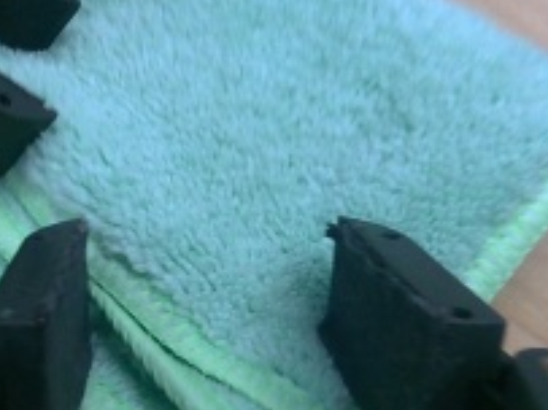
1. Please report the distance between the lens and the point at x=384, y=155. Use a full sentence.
From where the picture was taken, the point at x=384, y=155 is about 11.8 cm away.
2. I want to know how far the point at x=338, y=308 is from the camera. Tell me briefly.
The depth at the point at x=338, y=308 is 9.2 cm.
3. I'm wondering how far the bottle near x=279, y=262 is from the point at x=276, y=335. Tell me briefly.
I can't see the bottle here.
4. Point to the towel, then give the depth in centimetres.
x=319, y=111, 12.4 cm
